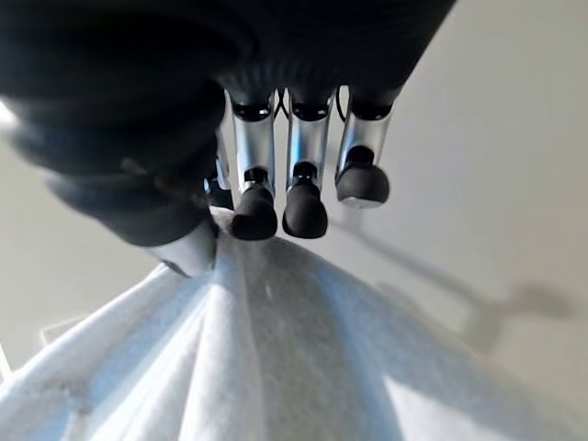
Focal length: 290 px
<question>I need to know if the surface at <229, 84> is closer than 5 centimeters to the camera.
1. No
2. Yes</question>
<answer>1. No</answer>
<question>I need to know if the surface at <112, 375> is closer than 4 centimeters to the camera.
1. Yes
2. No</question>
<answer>2. No</answer>
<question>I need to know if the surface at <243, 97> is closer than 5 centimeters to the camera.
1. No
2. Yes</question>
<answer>1. No</answer>
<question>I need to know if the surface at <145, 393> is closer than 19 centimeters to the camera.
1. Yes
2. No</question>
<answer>1. Yes</answer>
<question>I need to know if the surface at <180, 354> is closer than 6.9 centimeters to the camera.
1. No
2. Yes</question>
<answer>1. No</answer>
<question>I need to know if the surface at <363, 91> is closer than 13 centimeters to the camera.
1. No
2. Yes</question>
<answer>2. Yes</answer>
